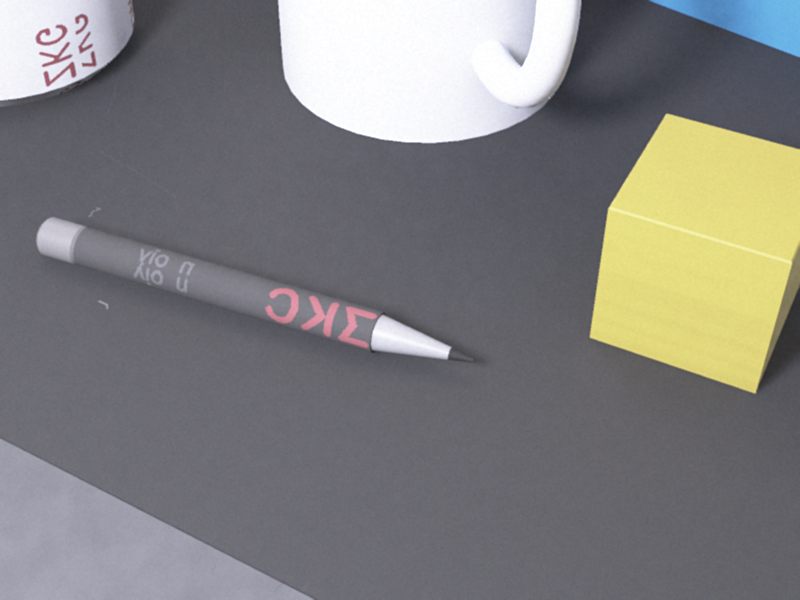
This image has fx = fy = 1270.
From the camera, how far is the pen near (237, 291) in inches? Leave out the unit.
11.4

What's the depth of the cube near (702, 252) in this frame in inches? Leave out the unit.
10.2

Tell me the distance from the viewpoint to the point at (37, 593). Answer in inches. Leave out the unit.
50.2

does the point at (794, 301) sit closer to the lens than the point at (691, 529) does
no

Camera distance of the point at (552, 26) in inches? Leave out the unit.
11.2

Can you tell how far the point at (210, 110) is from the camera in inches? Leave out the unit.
14.0

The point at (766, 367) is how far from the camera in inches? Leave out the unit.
11.1

